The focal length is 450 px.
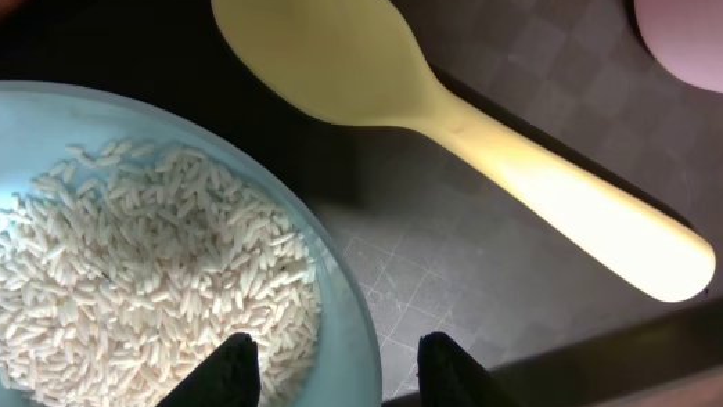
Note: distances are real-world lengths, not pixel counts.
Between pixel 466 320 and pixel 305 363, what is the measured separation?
0.052m

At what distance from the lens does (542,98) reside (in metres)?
0.124

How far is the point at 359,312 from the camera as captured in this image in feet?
0.347

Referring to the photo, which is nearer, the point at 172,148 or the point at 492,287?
the point at 172,148

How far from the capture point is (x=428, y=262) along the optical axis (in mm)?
134

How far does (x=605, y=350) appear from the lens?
0.147m

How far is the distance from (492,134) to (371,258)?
4.7cm

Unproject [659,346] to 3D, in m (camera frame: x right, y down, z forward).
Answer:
(0.093, 0.045, 0.145)

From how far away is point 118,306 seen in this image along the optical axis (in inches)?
4.47

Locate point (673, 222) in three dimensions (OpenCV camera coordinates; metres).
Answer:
(0.090, 0.005, 0.134)

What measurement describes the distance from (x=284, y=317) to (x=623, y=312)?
10.7cm

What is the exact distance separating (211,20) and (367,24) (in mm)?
39

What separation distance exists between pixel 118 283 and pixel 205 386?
58mm

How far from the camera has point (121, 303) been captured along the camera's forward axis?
11.4cm

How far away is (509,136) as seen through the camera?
4.62 inches

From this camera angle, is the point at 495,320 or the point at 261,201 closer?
the point at 261,201

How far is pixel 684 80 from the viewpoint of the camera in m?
0.123

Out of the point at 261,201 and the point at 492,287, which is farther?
the point at 492,287

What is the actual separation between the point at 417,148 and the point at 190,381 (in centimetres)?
8.0

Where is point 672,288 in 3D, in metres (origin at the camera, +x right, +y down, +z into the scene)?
(0.092, 0.025, 0.139)

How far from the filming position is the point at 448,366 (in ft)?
0.257
